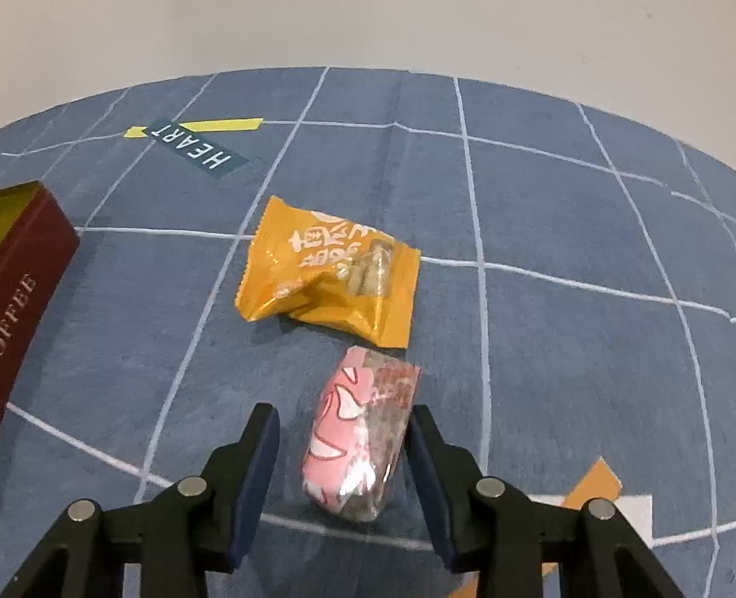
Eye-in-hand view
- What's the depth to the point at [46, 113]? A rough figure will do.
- The point at [46, 113] lies at roughly 36cm from the camera.
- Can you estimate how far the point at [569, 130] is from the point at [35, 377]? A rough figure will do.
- The actual distance between the point at [35, 377] and the point at [569, 130] is close to 42cm.
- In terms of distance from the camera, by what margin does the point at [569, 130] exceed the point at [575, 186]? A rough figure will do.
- From the camera, the point at [569, 130] is more distant than the point at [575, 186] by 5cm.
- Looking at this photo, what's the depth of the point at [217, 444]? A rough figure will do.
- From the lens, the point at [217, 444] is about 13cm away.
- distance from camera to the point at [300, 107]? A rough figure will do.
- The distance between the lens and the point at [300, 107] is 28cm.
